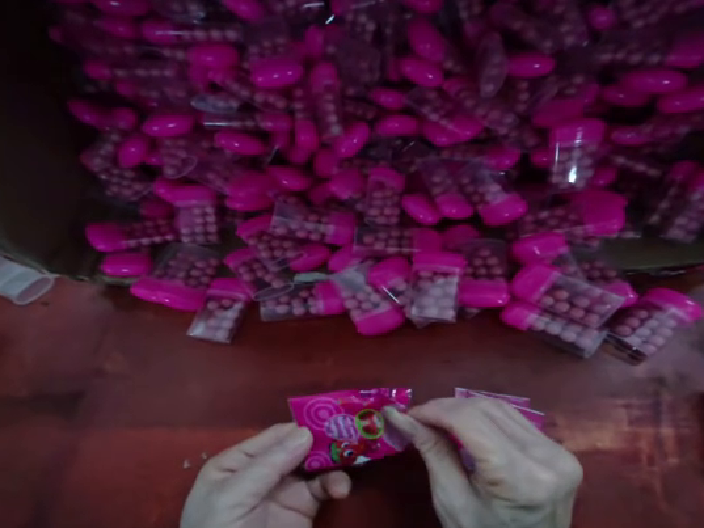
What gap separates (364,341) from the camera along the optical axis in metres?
0.312

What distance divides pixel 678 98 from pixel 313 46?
10.75 inches

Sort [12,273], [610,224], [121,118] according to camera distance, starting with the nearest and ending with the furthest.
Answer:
[610,224] < [121,118] < [12,273]

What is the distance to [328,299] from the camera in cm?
32.1

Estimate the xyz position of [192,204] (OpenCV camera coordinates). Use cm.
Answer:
(-14.2, -7.0, 37.3)

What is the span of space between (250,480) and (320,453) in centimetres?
3.9

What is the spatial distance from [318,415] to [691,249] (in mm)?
321

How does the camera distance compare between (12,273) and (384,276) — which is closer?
(384,276)

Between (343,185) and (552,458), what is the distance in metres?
0.283

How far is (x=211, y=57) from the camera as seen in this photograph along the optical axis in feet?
1.050

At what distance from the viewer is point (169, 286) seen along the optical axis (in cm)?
34.4

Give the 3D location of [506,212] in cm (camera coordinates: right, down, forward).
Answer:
(12.2, -5.4, 32.8)

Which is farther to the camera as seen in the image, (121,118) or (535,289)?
(121,118)

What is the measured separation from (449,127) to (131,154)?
0.262 meters

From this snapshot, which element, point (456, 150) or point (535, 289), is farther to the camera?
point (456, 150)

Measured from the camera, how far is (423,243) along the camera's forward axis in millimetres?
321

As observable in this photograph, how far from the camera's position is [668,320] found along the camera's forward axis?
0.289 metres

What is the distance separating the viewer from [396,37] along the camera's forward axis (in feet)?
1.142

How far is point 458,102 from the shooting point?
338mm

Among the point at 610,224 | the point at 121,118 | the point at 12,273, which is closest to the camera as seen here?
the point at 610,224

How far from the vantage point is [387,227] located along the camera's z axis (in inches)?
13.43

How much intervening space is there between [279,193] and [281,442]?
260 millimetres

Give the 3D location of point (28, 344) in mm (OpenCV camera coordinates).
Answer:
(-273, 91, 347)
